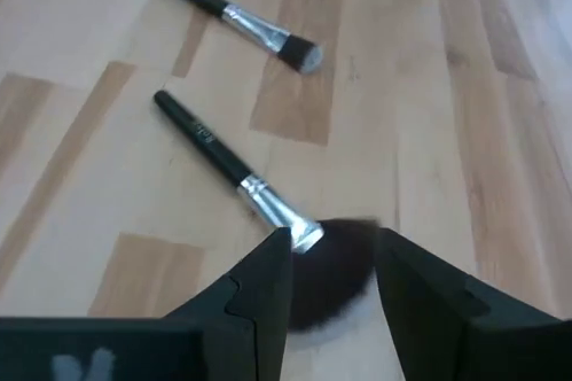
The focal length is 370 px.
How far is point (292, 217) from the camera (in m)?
0.175
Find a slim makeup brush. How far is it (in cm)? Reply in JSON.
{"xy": [298, 52], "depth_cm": 23.7}
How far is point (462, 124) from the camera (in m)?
0.250
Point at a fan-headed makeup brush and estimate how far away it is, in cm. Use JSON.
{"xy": [334, 242], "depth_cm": 18.1}
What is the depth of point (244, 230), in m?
0.177
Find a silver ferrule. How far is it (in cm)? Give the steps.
Location: (267, 203)
Edge pixels: (246, 177), (313, 245)
Apparent size = sqrt((313 - 246)^2 + (245 - 177)^2) = 95 px
Physical size ≈ 4.5 cm
Distance from the camera = focal length * physical size / apparent size = 370 * 4.5 / 95 = 17.5 cm
